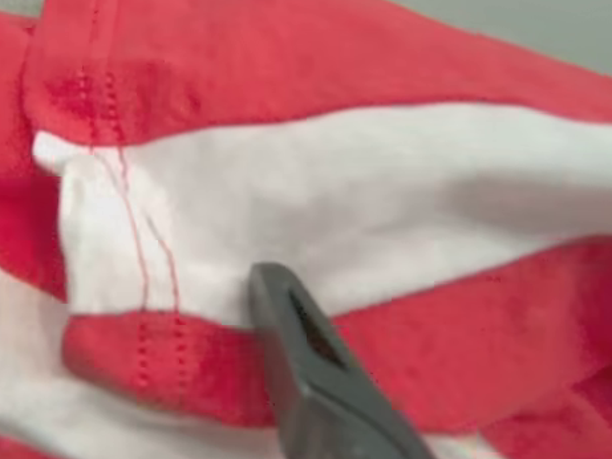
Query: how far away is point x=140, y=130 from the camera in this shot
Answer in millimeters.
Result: I'd say 113 mm.
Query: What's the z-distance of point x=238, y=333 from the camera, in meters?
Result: Somewhere near 0.102 m.
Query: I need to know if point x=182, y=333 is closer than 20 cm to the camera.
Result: Yes
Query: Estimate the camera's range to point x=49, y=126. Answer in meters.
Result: Depth: 0.109 m.
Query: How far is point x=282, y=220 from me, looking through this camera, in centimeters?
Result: The depth is 10.7 cm.
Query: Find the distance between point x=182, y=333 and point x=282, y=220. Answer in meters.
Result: It comes to 0.024 m.
